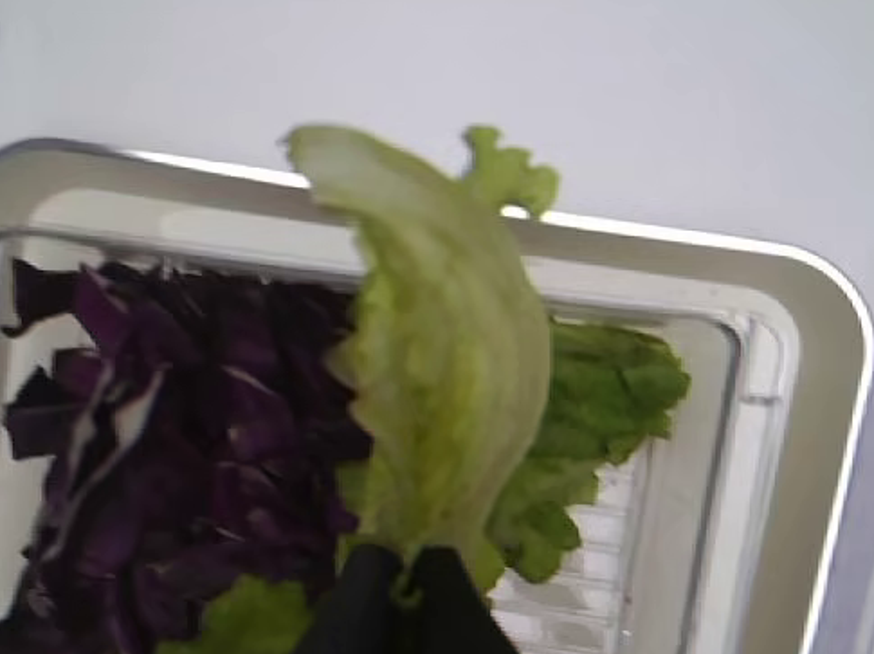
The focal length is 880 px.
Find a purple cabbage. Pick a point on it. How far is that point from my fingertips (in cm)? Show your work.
Where the fingertips would meet: pixel (407, 616), depth ≈ 11.9 cm
Purple cabbage: pixel (193, 435), depth ≈ 24.2 cm
Forward = object depth - fingertip depth = 24.2 - 11.9 = 12.3 cm
Right of the fingertips ≈ -5.9 cm
Down from the fingertips ≈ -1.6 cm
Total distance = sqrt(forward^2 + right^2 + down^2) = sqrt(12.3^2 + (-5.9)^2 + (-1.6)^2) = 13.7 cm
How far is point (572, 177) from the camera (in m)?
0.26
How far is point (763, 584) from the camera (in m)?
0.25
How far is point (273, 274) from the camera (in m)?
0.23
